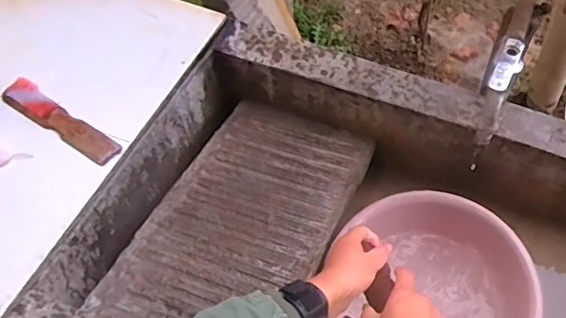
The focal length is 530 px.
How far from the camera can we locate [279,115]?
3.363ft

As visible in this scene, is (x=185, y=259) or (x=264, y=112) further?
(x=264, y=112)

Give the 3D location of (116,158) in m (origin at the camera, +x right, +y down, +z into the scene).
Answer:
(-0.237, 0.001, 0.839)

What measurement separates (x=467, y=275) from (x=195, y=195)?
0.462m

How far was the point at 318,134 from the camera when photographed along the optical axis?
3.253 feet

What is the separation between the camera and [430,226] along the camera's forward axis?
85.6 cm

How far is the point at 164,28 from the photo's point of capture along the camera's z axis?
3.156 ft

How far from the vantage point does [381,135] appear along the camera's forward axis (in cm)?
95.1

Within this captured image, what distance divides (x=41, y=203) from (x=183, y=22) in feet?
1.238

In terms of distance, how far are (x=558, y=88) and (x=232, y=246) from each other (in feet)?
4.452

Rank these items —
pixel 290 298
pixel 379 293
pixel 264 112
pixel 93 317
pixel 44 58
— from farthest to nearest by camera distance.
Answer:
pixel 264 112
pixel 44 58
pixel 93 317
pixel 379 293
pixel 290 298

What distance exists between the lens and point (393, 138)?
946 millimetres

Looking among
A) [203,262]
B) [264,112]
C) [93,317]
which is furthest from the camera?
[264,112]

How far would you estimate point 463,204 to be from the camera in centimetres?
83.8

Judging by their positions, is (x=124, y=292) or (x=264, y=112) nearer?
(x=124, y=292)

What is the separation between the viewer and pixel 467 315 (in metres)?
0.822

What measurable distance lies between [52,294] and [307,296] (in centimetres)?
44.7

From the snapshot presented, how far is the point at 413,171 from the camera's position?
98.6 centimetres

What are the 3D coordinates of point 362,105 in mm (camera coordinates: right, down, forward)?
(137, -90, 908)

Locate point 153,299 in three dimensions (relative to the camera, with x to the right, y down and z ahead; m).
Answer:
(-0.174, 0.195, 0.774)

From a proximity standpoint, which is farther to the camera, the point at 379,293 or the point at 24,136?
the point at 24,136

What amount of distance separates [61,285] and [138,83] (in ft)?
1.112

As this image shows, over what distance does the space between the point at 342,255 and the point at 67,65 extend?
59.2 cm
